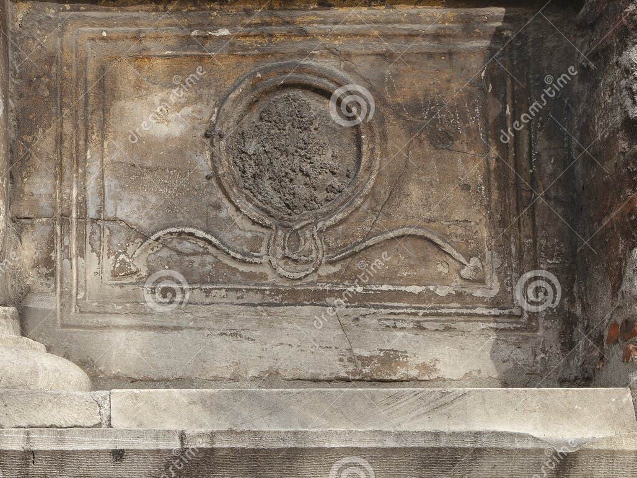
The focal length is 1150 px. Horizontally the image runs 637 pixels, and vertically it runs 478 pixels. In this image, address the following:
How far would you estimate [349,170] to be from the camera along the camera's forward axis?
4.98 m

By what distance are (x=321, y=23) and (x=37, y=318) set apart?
1.78m

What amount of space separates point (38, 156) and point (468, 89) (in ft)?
6.23

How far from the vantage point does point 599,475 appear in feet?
12.7

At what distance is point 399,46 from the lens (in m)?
5.11

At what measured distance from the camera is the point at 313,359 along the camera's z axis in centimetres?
478

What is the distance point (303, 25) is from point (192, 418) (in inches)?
76.9

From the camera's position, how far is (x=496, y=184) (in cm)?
503

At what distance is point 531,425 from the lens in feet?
13.6

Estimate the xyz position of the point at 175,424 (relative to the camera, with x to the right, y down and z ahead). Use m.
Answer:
(-0.49, 0.64, 3.94)

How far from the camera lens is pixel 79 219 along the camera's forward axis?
486cm

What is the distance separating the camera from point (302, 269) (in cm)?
488

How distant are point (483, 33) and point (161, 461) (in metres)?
2.50

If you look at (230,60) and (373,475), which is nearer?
(373,475)

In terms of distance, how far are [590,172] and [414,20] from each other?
1.01 meters

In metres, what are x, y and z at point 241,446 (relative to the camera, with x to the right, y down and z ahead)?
(-0.25, 0.67, 3.72)

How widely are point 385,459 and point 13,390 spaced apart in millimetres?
1271

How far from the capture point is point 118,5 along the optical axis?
504cm

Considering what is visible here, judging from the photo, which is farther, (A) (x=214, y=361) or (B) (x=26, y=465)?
(A) (x=214, y=361)

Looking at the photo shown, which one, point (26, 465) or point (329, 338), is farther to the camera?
point (329, 338)

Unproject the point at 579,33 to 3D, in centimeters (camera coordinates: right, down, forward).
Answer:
(115, -91, 516)
